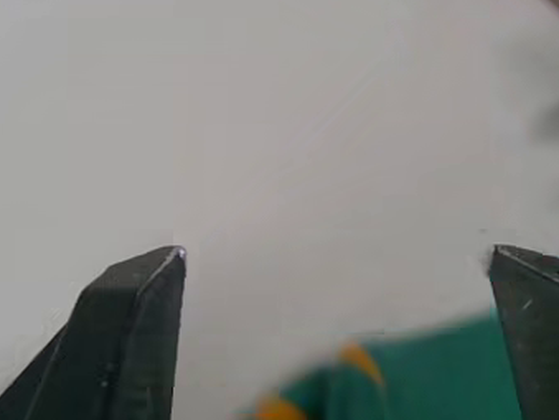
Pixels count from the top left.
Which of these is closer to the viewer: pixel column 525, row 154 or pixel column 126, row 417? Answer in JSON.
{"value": "pixel column 126, row 417"}
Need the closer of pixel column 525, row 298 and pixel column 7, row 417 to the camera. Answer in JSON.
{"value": "pixel column 7, row 417"}
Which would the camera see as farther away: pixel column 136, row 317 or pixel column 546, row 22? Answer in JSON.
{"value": "pixel column 546, row 22"}
